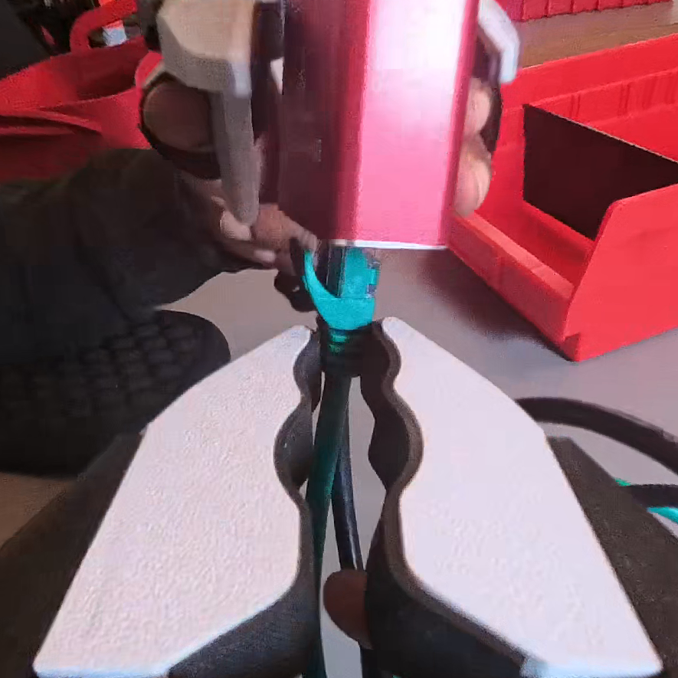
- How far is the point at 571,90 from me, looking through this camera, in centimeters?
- 47.7 centimeters
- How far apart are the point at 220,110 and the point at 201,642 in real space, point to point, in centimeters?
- 11.8 centimeters
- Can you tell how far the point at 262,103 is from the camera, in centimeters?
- 14.8 centimeters
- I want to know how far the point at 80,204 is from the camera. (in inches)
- 13.0 inches
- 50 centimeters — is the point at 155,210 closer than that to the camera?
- yes
